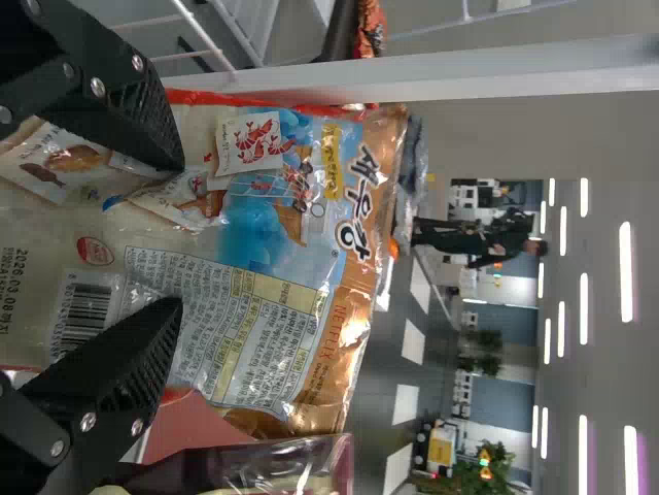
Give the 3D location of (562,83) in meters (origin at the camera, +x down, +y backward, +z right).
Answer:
(-0.070, -0.174, 0.099)

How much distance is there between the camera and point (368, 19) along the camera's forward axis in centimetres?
116.4

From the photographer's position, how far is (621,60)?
15.8 cm

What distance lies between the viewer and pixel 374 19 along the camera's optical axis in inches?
46.90

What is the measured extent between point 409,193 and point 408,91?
140.3 centimetres

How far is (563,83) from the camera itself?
17.4cm

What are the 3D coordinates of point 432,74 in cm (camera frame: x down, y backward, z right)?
(-7.9, -18.6, 4.6)

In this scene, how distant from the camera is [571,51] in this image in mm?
164

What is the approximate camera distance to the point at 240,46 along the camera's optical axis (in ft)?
6.053

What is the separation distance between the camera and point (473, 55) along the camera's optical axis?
7.06 inches

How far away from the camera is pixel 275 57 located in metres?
2.004

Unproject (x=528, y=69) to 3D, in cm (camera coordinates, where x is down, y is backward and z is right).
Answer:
(-7.4, -16.9, 8.2)

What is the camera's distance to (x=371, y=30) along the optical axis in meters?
1.178
